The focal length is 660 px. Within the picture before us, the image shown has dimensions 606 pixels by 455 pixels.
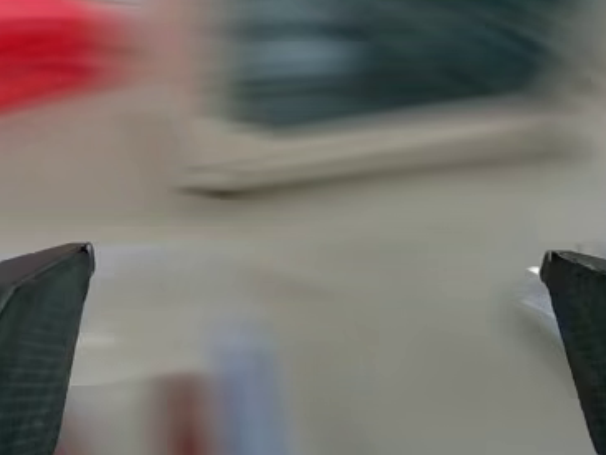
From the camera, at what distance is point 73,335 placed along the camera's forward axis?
0.093 meters

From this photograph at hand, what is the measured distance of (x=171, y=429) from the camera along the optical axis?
26.0 cm

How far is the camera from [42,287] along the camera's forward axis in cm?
7.9

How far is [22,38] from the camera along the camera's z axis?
1.587 ft

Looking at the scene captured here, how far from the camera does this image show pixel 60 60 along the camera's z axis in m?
0.504

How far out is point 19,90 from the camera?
497 millimetres

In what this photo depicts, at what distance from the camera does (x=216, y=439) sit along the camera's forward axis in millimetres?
258

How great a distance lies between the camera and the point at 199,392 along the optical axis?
27.8cm
